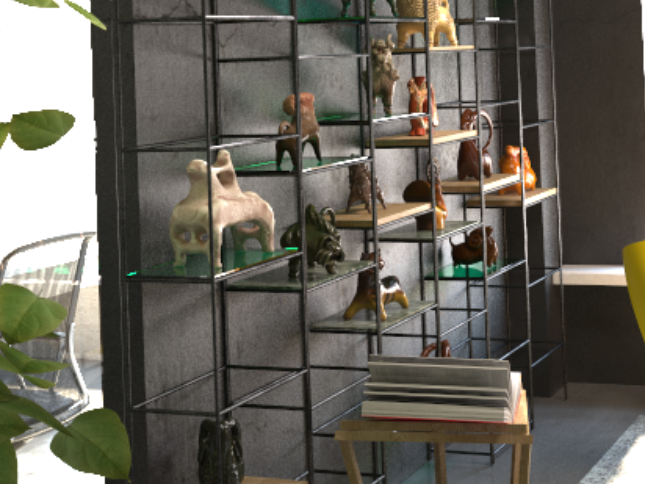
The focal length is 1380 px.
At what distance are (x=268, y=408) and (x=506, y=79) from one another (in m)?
2.66

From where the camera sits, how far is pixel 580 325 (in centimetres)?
667

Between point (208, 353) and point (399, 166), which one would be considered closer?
point (208, 353)

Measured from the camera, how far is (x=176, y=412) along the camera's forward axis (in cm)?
374

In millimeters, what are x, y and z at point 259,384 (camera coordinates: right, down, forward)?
(-187, 426, 4425)

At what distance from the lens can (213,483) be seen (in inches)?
153

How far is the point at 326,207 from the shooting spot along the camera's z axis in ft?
14.7

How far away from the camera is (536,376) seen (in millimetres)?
6495

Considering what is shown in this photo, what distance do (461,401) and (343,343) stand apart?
3.53 feet

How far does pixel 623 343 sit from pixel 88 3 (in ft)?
12.2

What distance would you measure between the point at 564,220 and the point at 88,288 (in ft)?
11.1

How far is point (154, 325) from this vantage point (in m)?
3.90

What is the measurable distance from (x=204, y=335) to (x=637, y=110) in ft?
9.90

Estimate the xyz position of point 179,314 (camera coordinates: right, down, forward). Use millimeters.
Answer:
(-392, 192, 4007)

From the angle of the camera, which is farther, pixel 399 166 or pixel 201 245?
pixel 399 166

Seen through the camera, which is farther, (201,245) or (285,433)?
(285,433)

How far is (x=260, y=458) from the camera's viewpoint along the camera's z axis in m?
4.45

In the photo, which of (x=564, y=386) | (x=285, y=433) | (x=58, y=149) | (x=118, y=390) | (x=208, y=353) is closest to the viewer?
(x=58, y=149)

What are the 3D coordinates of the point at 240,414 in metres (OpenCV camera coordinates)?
(-0.24, 0.50, 4.33)

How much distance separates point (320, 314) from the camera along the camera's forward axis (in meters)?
4.78

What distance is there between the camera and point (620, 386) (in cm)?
661

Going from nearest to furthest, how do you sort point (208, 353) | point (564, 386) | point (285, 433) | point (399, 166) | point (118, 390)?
point (118, 390) < point (208, 353) < point (285, 433) < point (399, 166) < point (564, 386)

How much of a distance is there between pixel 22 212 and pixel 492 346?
10.6 ft
